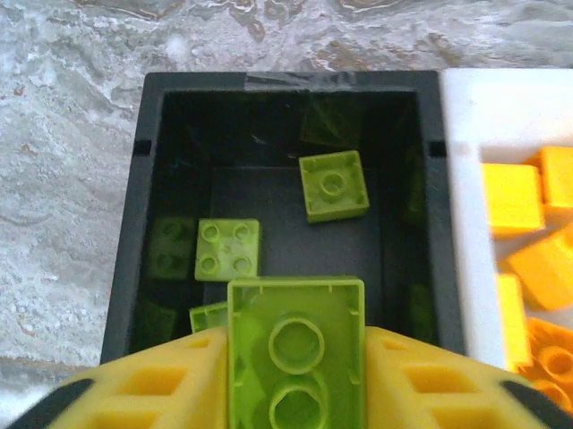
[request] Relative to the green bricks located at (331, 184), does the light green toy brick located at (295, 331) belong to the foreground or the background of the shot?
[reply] the foreground
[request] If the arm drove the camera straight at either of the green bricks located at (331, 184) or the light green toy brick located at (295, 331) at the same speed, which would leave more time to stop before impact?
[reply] the green bricks
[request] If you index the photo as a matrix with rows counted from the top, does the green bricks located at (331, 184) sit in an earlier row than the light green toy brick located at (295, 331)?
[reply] yes
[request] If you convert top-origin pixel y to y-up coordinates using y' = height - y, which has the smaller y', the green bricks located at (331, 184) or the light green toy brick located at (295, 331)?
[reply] the light green toy brick
